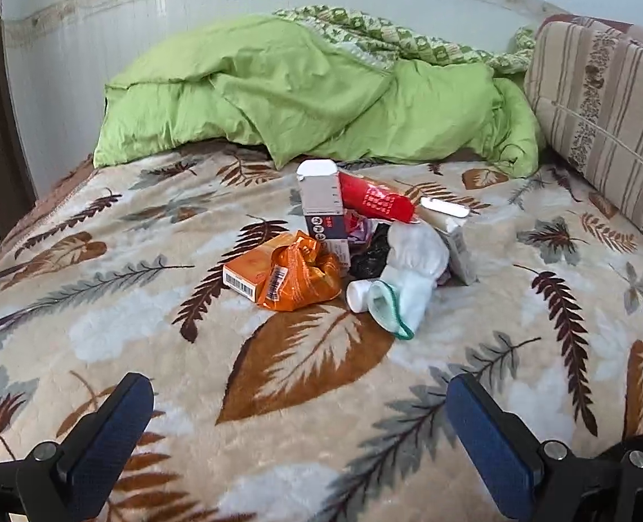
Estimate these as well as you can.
Question: The spot at 585,228 farther than the spot at 526,406 by? Answer in a sentence.
Answer: It's 0.273 m farther away.

Question: If I'm looking through this camera, how far away is the spot at 549,482? Tell me briefly.
Answer: Estimated at 0.051 m.

Question: Straight-line distance, the spot at 526,406 to the spot at 70,91? Tell me briefly.
Answer: Approximately 1.282 m.

Question: For the log: distance between the spot at 266,206 and the spot at 549,482? Tell me briefly.
Answer: About 0.491 m, straight-line.

Question: Would the spot at 356,203 be farther from the viewpoint than the spot at 358,280? Yes or no?
Answer: No.

